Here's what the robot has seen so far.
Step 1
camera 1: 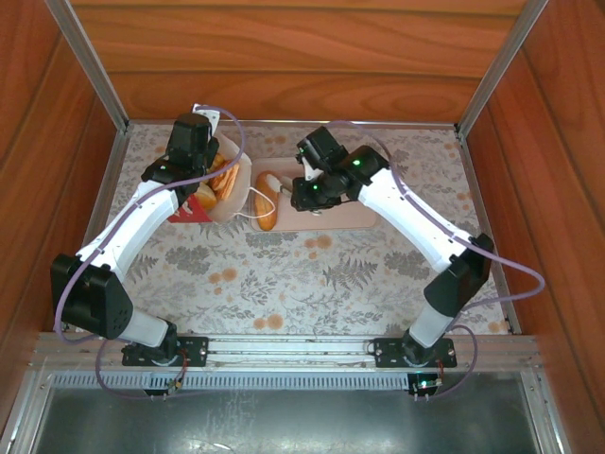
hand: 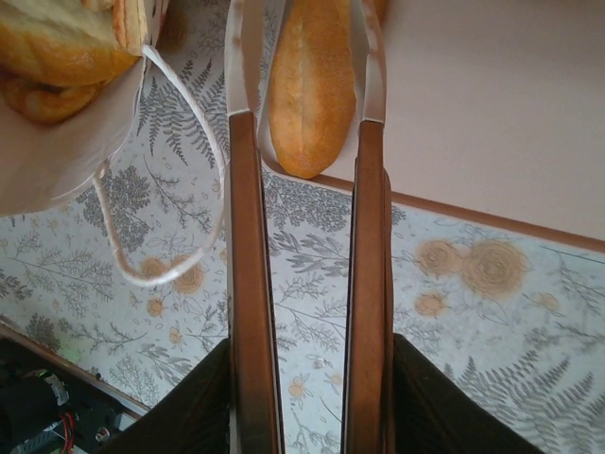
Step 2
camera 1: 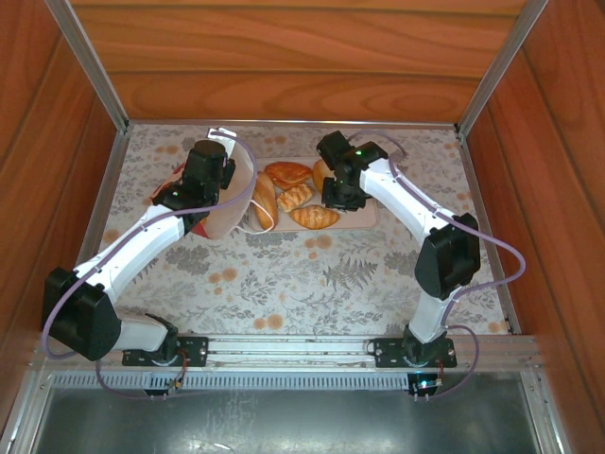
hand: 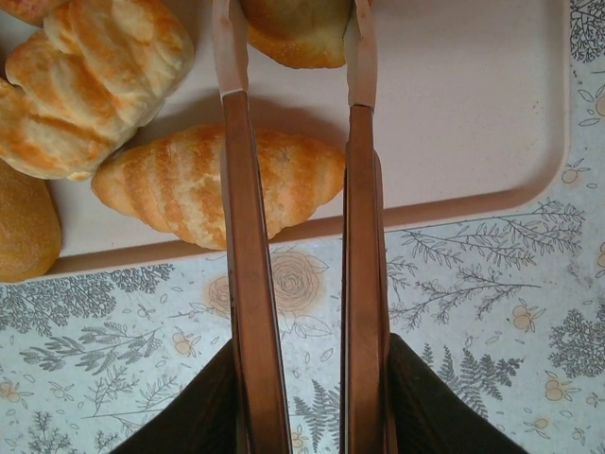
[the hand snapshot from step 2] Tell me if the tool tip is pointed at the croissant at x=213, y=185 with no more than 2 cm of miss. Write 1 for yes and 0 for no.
0

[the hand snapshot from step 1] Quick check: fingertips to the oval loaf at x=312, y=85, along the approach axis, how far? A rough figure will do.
I'd say 21 cm.

